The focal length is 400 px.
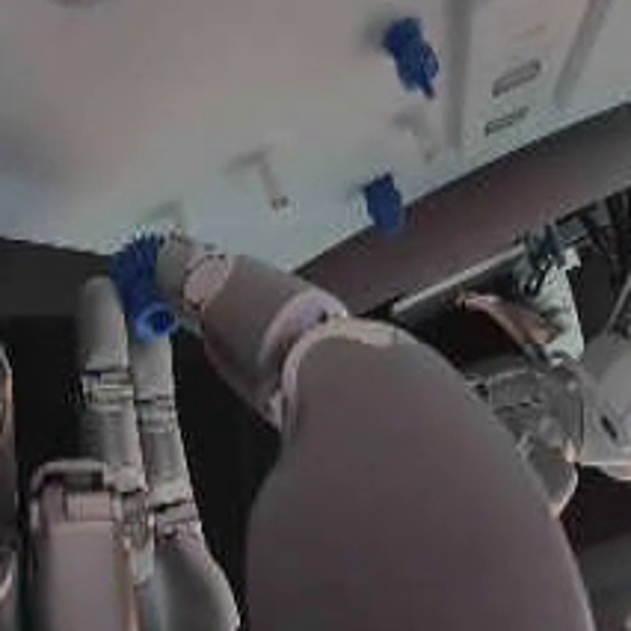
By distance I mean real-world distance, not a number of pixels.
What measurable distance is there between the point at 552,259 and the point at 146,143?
56.08 inches

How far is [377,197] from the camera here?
9.21 inches

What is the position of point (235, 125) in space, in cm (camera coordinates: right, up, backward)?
(-2.7, 5.7, -14.3)

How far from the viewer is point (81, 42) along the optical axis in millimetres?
82

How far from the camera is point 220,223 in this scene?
20.5 cm

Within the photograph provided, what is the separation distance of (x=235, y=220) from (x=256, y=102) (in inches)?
3.11

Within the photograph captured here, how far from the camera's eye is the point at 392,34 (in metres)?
0.13

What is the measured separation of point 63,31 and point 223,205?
11.6cm

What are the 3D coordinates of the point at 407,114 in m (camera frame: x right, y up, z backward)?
(0.044, 0.076, -0.183)

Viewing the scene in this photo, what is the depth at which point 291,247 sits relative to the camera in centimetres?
28.0

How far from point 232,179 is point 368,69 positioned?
6.8cm

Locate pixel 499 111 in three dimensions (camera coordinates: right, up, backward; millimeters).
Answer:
(96, 87, -195)

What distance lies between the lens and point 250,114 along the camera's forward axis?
0.14 metres

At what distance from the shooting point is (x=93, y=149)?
0.12m

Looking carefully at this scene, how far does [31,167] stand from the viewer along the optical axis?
4.11 inches

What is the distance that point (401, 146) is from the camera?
211 mm

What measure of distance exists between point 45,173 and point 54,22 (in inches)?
2.00
